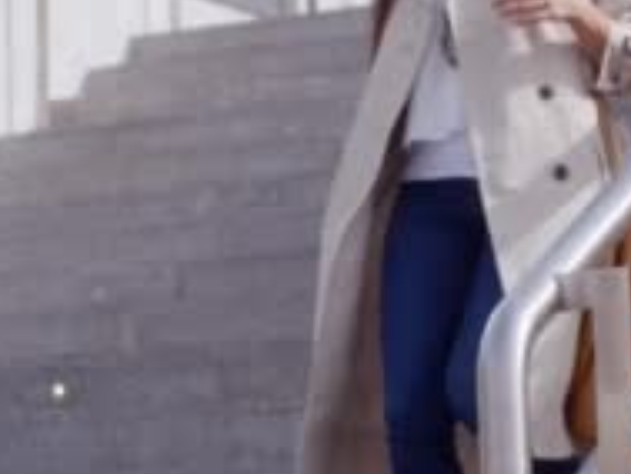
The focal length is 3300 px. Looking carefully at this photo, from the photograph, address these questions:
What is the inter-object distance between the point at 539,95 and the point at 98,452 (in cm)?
192

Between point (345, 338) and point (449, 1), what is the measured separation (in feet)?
1.81

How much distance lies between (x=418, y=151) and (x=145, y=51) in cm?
574

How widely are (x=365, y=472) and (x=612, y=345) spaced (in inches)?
59.5

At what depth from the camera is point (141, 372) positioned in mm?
6950

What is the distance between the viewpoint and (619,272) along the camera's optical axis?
12.3ft

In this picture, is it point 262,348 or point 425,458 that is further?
point 262,348

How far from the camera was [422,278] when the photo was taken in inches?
198

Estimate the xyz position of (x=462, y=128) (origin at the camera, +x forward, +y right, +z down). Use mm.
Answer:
(5053, 225, -166)

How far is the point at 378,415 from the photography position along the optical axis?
5.21 m

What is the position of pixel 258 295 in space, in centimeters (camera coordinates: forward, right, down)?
(802, -14, 14)

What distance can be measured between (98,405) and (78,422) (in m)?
0.20

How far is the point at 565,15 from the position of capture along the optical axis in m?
4.97

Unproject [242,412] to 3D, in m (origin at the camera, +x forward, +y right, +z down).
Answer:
(6.62, -0.15, 0.35)

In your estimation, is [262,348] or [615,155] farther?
[262,348]

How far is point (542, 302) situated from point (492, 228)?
1.27m

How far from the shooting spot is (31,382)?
22.9 ft

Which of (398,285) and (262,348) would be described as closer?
(398,285)

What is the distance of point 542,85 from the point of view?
16.5 ft

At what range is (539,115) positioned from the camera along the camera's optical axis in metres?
5.01

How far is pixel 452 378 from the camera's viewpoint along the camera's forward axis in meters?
4.91
